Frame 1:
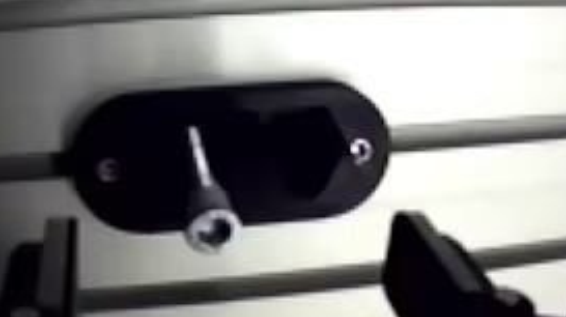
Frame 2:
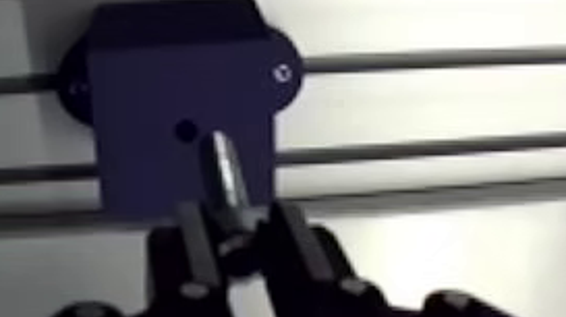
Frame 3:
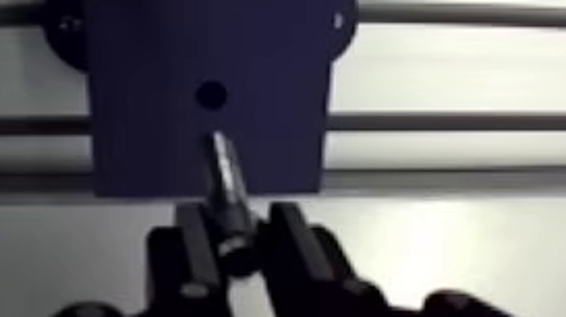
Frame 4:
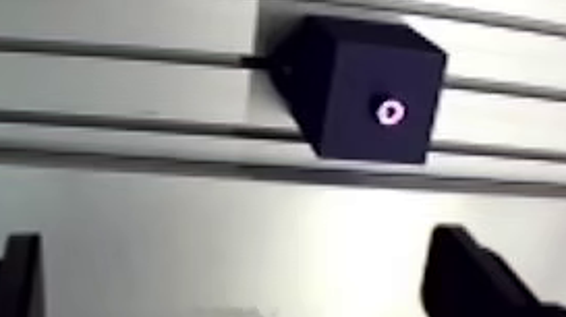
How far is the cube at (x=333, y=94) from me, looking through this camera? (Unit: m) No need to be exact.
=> 0.48 m
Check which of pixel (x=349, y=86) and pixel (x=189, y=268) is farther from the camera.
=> pixel (x=189, y=268)
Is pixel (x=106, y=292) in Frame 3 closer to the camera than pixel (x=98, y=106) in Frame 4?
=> yes
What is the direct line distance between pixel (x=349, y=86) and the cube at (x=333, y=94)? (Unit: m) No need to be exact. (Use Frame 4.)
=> 0.01 m
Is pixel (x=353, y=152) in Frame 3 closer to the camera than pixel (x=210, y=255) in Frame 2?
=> no
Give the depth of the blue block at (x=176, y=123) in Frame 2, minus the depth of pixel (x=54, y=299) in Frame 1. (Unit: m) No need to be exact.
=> 0.19 m
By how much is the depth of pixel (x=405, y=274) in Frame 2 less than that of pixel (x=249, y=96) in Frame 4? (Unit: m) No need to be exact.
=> 0.09 m
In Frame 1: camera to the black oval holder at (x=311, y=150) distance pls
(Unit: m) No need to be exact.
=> 0.25 m
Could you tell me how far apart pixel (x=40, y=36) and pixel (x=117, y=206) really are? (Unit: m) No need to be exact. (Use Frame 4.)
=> 0.13 m
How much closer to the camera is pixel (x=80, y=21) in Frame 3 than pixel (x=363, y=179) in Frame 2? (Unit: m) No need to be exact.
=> 0.15 m
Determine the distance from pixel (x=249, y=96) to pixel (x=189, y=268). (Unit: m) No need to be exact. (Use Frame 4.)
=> 0.13 m
